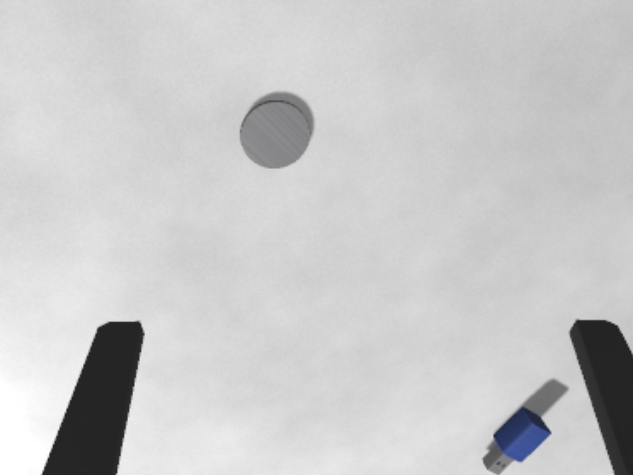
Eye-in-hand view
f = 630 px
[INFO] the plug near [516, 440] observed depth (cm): 28.2
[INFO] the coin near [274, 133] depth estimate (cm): 20.2
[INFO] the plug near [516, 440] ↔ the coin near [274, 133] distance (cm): 17.9
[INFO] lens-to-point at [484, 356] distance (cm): 27.0
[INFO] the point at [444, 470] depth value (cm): 29.9
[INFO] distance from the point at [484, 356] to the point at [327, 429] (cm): 7.4
